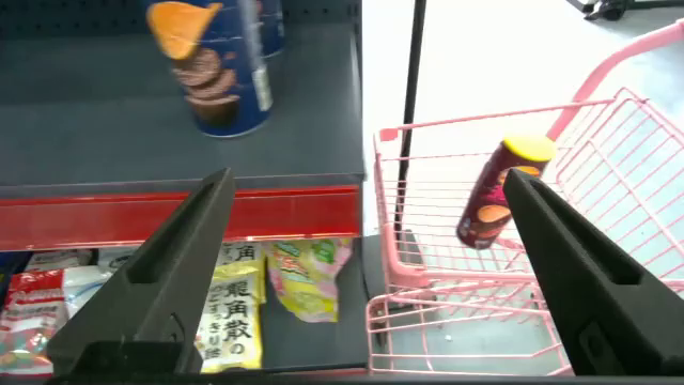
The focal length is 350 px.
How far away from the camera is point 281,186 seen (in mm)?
244

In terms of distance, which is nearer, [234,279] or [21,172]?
[21,172]

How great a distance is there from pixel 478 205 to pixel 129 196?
16.12 inches

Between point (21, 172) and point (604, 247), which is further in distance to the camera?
point (21, 172)

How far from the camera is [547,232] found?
0.308 feet

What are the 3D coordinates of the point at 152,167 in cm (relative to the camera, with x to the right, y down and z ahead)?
(-12.9, -1.7, 23.7)

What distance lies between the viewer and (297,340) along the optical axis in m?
0.52

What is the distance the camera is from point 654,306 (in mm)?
68

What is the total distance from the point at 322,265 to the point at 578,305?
1.226 ft

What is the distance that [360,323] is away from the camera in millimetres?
534

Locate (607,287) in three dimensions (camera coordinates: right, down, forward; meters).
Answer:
(0.055, 0.020, 0.072)

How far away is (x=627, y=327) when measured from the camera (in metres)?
0.07

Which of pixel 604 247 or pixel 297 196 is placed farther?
pixel 297 196

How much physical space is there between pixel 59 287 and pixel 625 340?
26.27 inches

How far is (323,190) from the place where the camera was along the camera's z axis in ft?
0.81

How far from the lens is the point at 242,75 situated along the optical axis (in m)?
0.24

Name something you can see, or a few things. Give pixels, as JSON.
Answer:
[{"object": "maroon can", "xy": [500, 191]}, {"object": "pink cart", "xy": [460, 122]}]

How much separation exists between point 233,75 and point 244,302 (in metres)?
0.40
